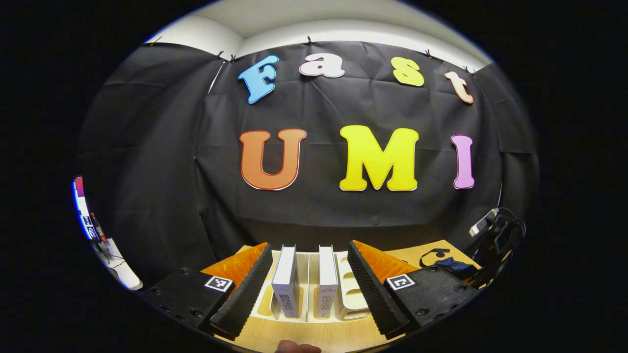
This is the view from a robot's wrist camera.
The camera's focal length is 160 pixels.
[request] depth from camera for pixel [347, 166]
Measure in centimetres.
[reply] 53.5 centimeters
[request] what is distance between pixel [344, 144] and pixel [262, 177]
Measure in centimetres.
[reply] 33.7 centimeters
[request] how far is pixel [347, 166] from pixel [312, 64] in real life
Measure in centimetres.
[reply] 58.7 centimeters
